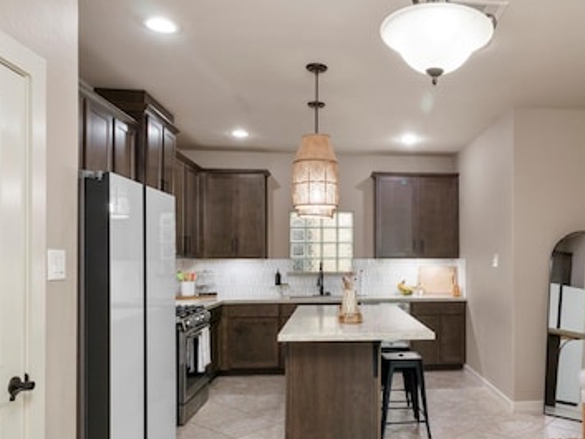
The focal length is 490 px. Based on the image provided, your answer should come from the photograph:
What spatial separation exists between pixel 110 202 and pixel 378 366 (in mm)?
2015

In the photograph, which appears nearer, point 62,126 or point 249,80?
point 62,126

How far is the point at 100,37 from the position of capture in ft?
11.5

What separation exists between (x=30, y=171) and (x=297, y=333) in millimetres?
1687

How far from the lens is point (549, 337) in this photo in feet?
13.5

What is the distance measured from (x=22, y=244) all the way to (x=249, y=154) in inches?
191

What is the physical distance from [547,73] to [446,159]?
10.2 ft

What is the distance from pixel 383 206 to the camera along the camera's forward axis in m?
6.31

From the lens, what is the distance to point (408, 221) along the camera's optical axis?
628 cm

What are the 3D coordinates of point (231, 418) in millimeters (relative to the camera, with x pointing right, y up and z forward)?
(-527, -1787, 4439)

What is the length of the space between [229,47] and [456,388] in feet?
13.1

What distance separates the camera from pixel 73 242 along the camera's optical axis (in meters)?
2.41

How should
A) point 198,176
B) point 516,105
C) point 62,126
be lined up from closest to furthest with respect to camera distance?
point 62,126 → point 516,105 → point 198,176

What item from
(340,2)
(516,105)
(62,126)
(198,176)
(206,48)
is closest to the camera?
(62,126)

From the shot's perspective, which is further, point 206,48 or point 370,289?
point 370,289

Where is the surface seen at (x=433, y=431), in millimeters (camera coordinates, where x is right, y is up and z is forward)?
(1151, -1741, 3776)

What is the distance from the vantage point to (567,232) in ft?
14.0

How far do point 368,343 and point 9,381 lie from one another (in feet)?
6.94

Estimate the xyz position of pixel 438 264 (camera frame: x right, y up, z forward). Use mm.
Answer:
(2008, -614, 6504)

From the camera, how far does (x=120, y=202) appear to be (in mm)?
2567

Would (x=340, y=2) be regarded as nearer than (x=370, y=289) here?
Yes

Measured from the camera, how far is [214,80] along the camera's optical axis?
417cm

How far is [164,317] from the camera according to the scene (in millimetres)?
3184
